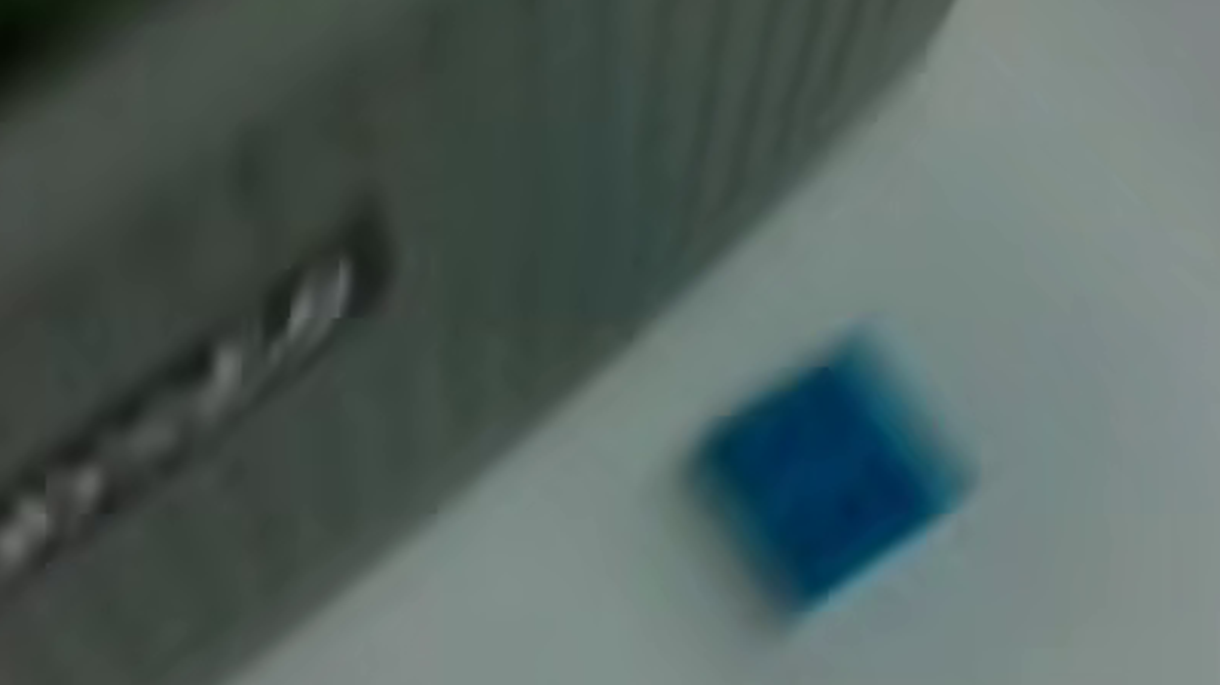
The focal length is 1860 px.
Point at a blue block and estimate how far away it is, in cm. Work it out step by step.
Pixel: (830, 469)
Edge pixels: (731, 541), (915, 410)
Size in the image = √((915 - 731)² + (541 - 410)²) = 226 px
True size ≈ 3.6 cm
Distance from the camera = focal length · true size / size in the image = 1860 · 3.6 / 226 = 29.6 cm
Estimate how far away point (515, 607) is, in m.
0.286
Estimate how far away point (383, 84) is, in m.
0.166
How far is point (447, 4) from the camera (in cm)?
16.3
